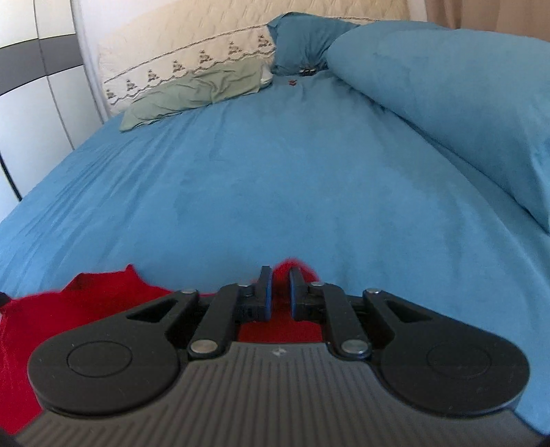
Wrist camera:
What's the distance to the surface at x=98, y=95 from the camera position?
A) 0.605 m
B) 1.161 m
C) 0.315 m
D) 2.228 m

B)

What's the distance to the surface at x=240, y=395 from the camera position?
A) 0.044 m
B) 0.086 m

A)

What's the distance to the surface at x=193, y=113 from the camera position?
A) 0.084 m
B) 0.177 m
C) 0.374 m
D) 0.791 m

D)

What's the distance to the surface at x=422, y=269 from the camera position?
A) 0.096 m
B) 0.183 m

B)

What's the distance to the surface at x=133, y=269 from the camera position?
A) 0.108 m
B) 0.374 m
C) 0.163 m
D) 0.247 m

D)

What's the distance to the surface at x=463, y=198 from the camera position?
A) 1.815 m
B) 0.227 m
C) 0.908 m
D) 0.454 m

B)

